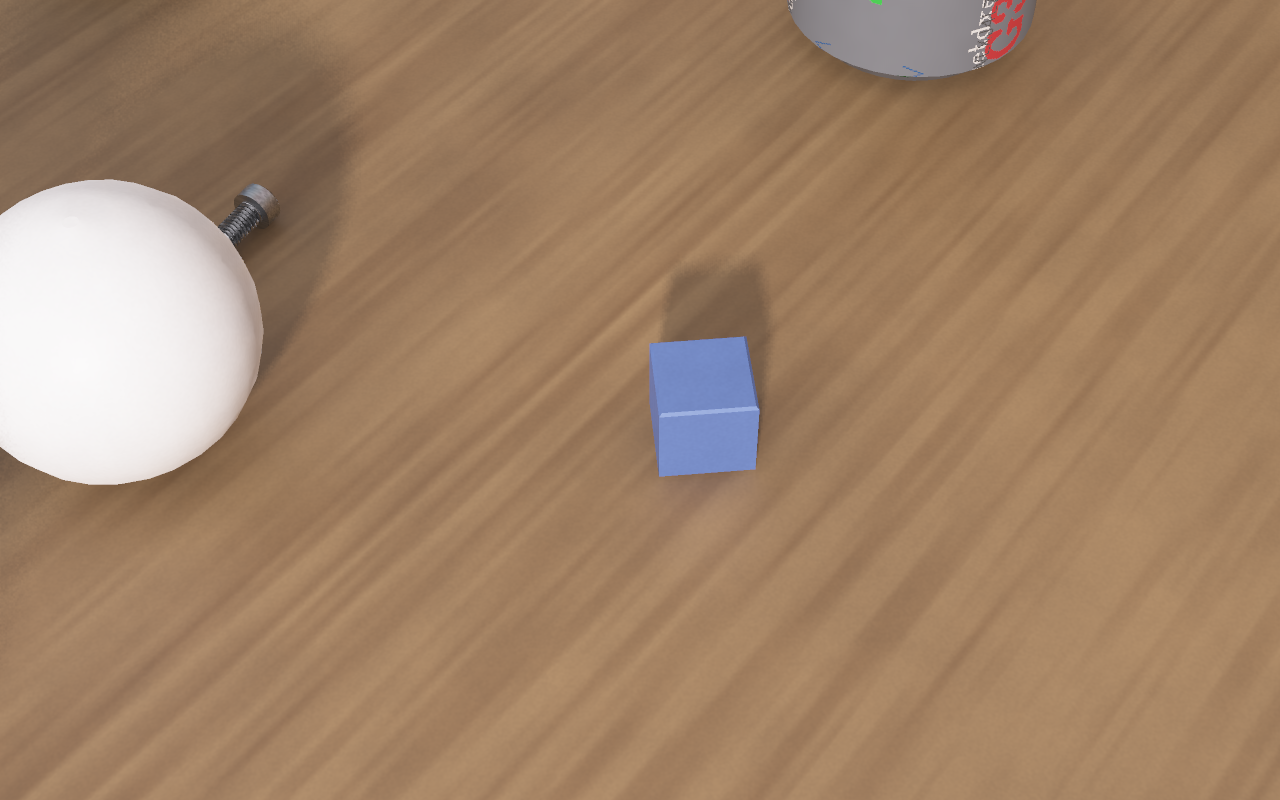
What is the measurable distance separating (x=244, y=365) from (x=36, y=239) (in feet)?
0.139

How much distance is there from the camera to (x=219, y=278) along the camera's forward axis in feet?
1.057

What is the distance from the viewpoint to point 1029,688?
0.316 metres

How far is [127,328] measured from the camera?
308mm

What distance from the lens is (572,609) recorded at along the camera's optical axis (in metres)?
0.328

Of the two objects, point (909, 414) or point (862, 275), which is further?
point (862, 275)

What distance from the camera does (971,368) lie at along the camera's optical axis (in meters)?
0.365

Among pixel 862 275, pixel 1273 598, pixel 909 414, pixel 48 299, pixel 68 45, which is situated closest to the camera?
pixel 48 299

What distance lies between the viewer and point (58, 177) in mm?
405

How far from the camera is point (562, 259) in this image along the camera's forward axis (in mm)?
387

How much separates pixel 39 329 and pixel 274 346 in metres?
0.070

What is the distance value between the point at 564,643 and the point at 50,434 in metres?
0.098

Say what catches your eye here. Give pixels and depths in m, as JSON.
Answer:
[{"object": "ball", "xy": [120, 332], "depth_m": 0.308}]

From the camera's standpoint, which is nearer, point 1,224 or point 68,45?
point 1,224

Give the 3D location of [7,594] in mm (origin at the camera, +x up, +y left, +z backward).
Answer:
(-36, 117, -330)

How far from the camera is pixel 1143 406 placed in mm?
359

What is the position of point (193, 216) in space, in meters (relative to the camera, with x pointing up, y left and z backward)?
(0.034, 0.082, -0.328)

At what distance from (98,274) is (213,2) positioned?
15.9 centimetres
